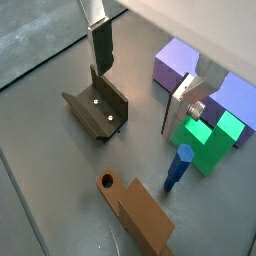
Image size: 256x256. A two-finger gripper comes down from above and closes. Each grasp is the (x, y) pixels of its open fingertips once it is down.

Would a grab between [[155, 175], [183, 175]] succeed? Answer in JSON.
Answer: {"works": false, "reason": "finger_hits_object"}

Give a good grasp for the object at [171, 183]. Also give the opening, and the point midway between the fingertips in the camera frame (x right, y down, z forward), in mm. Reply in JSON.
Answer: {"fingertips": [[166, 154], [192, 177]], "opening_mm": 43, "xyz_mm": [80, 42, 231]}

